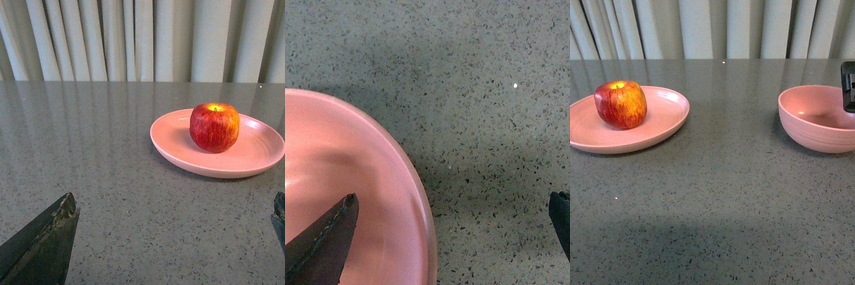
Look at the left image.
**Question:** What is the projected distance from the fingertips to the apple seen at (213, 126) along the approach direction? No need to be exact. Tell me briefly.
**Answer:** Around 21 cm to go.

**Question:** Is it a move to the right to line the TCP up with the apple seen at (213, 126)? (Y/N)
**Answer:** Y.

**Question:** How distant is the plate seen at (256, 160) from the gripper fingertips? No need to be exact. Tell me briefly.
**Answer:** The gap is 27 cm.

